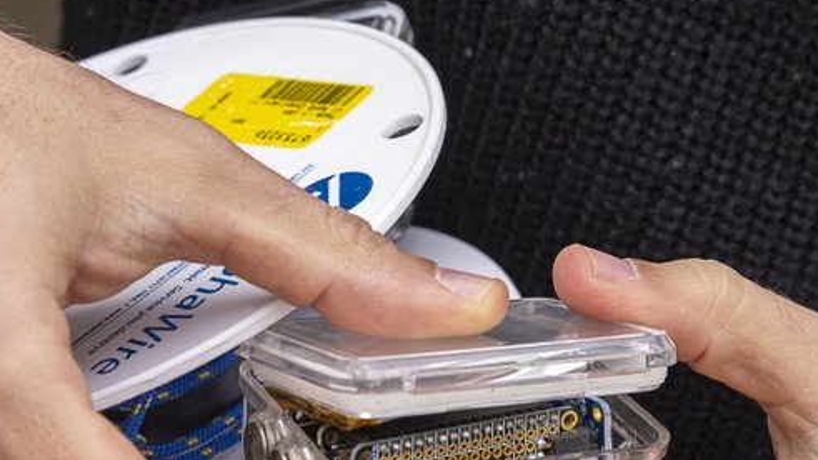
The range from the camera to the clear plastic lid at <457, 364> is 0.427 m.
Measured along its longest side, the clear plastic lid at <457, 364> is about 0.072 m.
